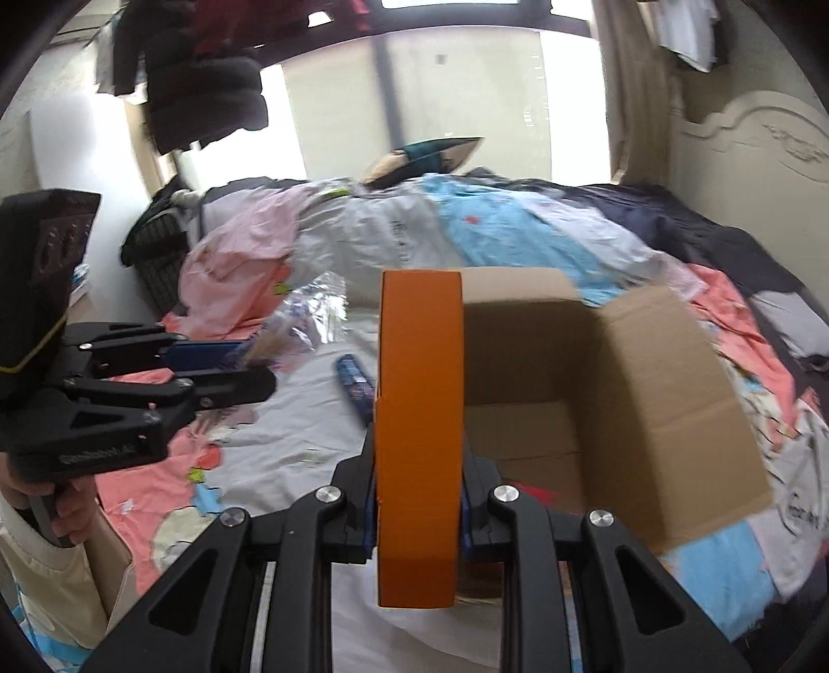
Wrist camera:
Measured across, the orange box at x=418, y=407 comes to 2.2 centimetres.
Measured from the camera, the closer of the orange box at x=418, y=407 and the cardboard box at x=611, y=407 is the orange box.
